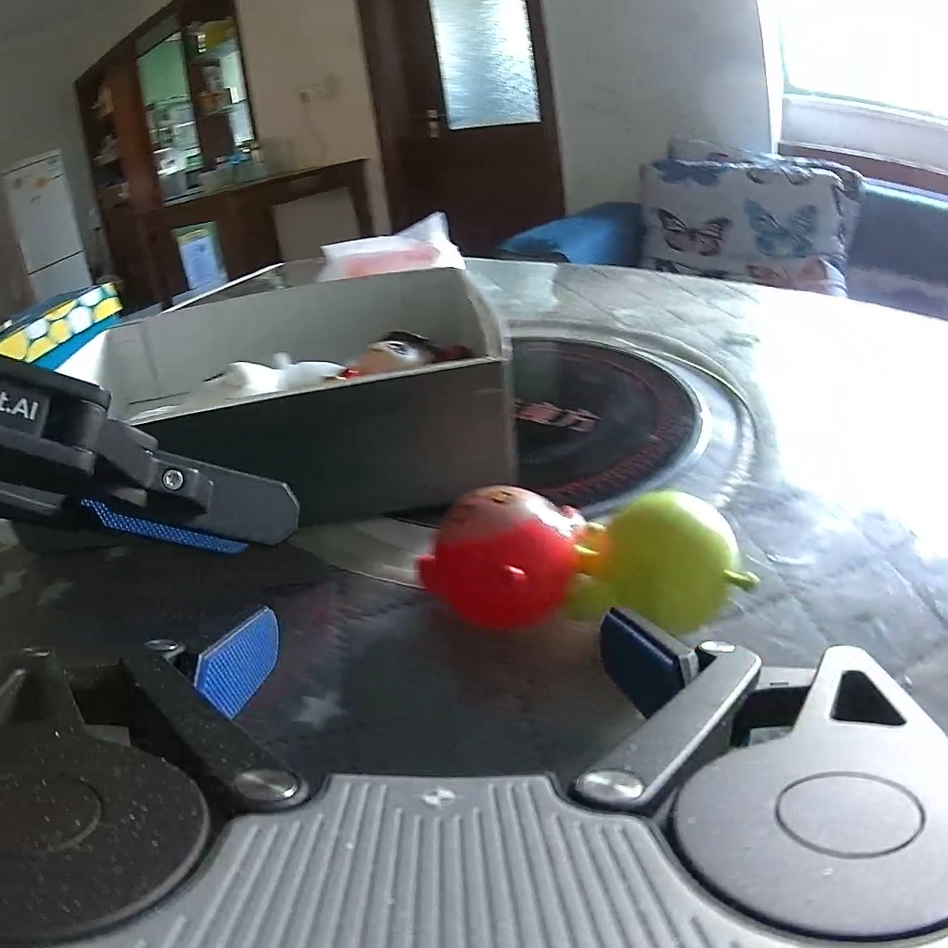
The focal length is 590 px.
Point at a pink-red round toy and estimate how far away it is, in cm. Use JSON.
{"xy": [502, 560], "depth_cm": 17.5}
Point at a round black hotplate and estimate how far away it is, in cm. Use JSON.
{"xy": [607, 418], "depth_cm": 33.4}
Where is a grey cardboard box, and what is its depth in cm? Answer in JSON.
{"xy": [366, 447], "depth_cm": 25.6}
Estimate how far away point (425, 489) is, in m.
0.27
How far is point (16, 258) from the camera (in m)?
3.24
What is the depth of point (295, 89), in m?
2.39
